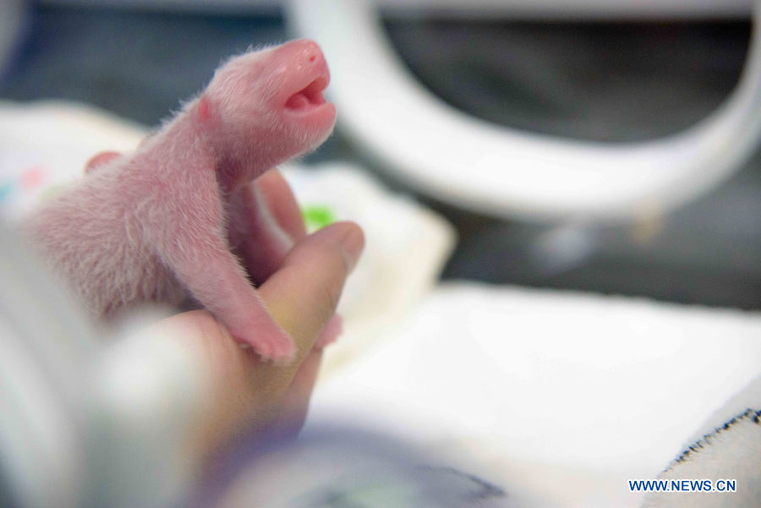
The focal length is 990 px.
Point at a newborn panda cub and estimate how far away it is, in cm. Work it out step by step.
Pixel: (194, 200)
Edges: (88, 309), (324, 58)
Apparent size = sqrt((324 - 88)^2 + (309 - 58)^2) = 345 px
Real size: about 12.0 cm
Distance = focal length * real size / apparent size = 990 * 12.0 / 345 = 34.4 cm
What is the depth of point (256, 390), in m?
0.331
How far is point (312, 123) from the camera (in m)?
0.336
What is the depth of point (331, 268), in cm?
36.0
